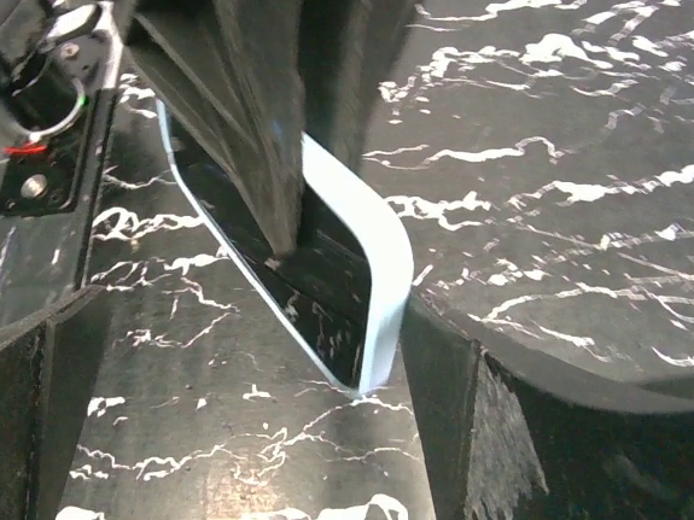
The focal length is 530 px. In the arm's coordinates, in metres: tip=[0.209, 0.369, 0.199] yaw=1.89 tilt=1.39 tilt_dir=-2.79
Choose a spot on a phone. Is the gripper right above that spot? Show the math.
Phone: pixel (332, 290)
Where the gripper would land: (324, 416)
Offset right in the picture ≈ 0.023 m
Offset up in the picture ≈ 0.001 m
Picture right, in the arm's axes = (cos(yaw), sin(yaw)) = (cos(1.89), sin(1.89)) = (-0.314, 0.949)
Picture up, in the arm's axes = (-sin(yaw), cos(yaw)) = (-0.949, -0.314)
Move = offset right × picture right + offset up × picture up = 0.023 × (-0.314, 0.949) + 0.001 × (-0.949, -0.314) = (-0.008, 0.022) m
Goal = tip + move = (0.209, 0.369) + (-0.008, 0.022) = (0.201, 0.391) m
Distance to move = √((-0.008)² + 0.022²) = 0.023 m
Lined up (within 0.02 m)? 0.023 ≥ 0.02, so no
